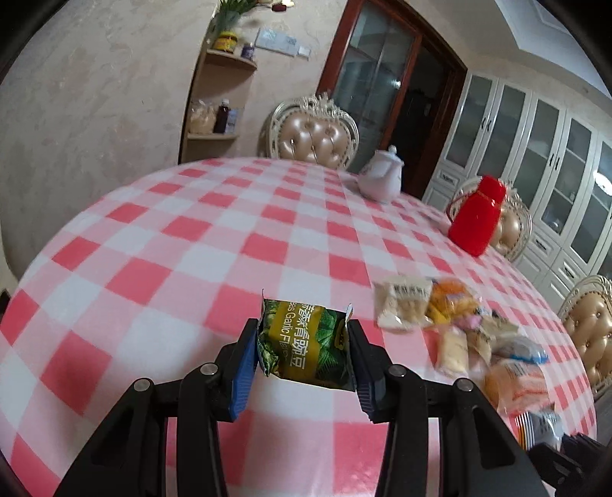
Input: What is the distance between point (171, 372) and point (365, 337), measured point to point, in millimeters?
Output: 128 millimeters
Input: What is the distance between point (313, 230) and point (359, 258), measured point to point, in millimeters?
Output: 83 millimeters
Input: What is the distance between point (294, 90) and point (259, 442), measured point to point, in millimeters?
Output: 1404 millimeters
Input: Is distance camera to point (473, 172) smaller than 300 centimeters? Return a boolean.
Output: true
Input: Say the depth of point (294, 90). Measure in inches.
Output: 40.7 inches
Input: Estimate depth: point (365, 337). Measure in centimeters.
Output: 9.7 centimeters
